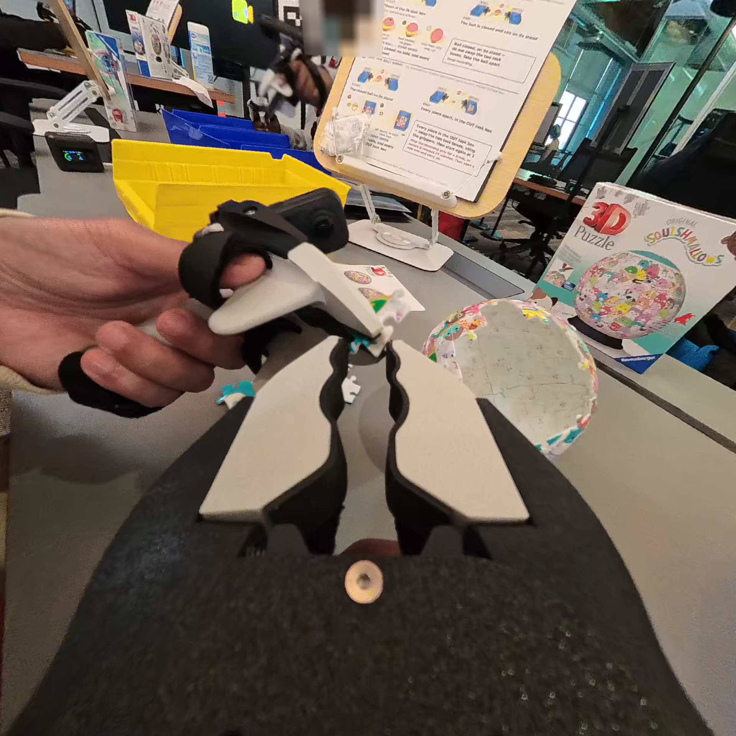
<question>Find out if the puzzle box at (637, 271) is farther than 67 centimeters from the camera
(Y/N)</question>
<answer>N.</answer>
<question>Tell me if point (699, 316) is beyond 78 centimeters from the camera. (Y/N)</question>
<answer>N.</answer>
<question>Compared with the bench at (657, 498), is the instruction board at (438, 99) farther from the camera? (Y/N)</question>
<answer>Y.</answer>
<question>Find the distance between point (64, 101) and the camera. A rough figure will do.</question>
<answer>Approximately 80 centimeters.</answer>
